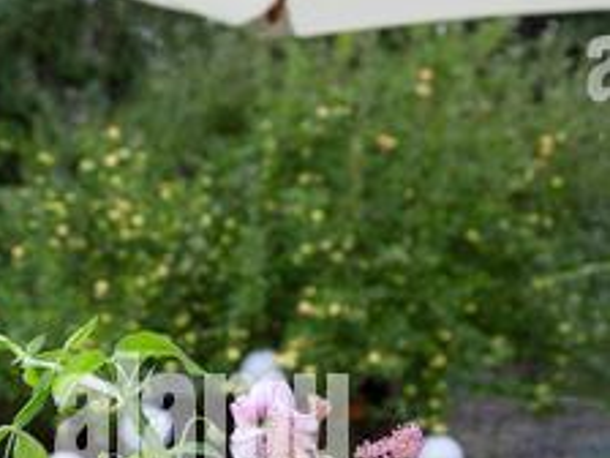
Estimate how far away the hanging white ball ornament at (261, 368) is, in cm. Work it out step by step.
Endpoints: (238, 375), (281, 365)
Physical size ≈ 16.0 cm
Size in the image = √((281 − 238)² + (375 − 365)²) = 44 px
Focal length ≈ 1700 px
Depth = focal length × physical size / size in the image = 1700 × 16.0 / 44 = 618.2 cm
